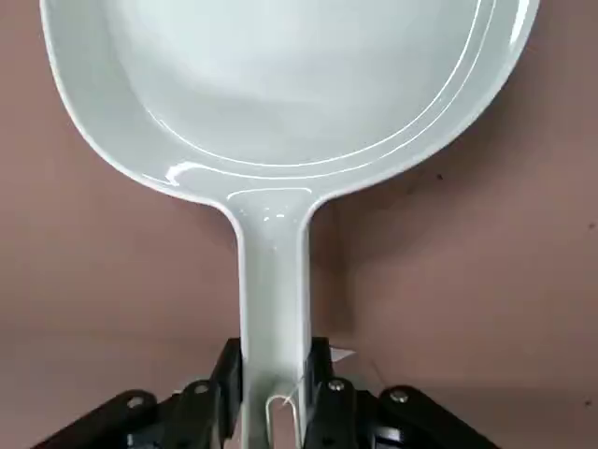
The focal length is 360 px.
(1) How far is the point at <291, 290> from where the picture was taken?
Solution: The depth is 15 centimetres.
(2) How far is the point at <512, 65> from the point at <489, 51>?
Solution: I'd say 3 centimetres.
(3) please estimate depth for the point at <561, 236>
Solution: It's about 19 centimetres away.
(4) Is the point at <512, 65> further back in the scene than the point at <230, 181>?
Solution: No.
